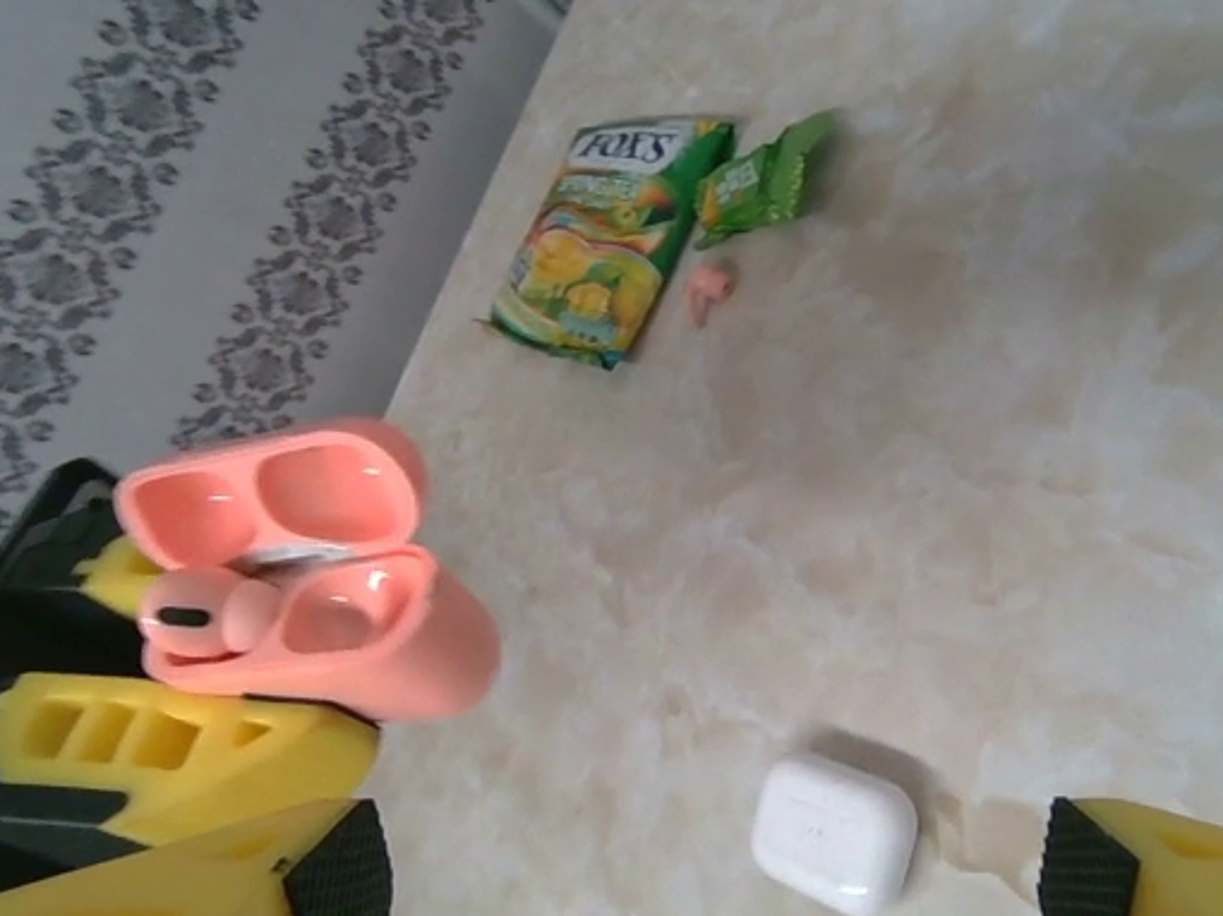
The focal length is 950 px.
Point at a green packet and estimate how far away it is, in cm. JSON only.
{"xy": [751, 193], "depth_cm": 44.7}
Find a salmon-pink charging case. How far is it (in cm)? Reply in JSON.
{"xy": [380, 634], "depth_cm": 15.1}
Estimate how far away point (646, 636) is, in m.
0.423
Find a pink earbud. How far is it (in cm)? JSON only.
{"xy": [202, 612], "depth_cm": 15.0}
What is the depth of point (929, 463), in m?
0.356
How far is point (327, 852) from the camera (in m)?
0.080
